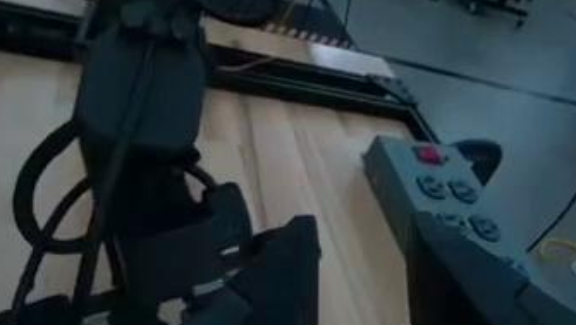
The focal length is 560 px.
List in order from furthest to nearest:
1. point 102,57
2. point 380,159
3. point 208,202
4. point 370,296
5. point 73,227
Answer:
point 380,159
point 370,296
point 73,227
point 208,202
point 102,57

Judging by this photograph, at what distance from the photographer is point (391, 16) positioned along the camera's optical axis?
11.910 ft

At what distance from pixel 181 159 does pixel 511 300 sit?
0.213 m

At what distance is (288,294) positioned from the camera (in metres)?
0.071

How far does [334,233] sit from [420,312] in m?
0.433

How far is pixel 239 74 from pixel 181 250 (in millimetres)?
413

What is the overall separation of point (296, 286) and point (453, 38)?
3857mm

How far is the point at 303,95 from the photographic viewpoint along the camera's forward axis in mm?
682

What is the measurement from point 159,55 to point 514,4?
5.031 m

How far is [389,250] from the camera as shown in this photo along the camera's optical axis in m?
0.527

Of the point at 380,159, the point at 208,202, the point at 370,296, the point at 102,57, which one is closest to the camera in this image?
the point at 102,57

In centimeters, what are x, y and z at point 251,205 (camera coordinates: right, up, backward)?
(-3.2, -3.9, -50.9)

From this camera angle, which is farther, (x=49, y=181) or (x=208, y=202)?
(x=49, y=181)

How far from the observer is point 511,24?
441.1cm

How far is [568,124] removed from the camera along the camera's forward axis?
319.9cm

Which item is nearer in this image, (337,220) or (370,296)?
(370,296)

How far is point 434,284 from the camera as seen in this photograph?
0.083 m

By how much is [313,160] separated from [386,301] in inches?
7.10

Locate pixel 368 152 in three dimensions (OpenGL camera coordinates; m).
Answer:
(0.088, 0.012, -0.607)

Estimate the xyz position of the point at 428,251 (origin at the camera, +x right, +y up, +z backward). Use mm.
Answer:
(22, -14, -85)

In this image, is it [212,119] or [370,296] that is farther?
[212,119]

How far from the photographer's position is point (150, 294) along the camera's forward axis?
27.4cm

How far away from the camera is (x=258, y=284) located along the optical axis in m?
0.074
